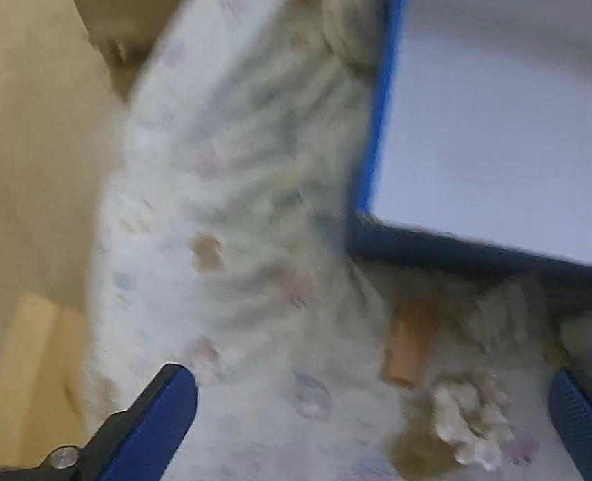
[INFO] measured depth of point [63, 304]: 79.3 centimeters
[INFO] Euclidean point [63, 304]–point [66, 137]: 42.9 centimeters
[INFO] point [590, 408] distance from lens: 7.4 centimeters
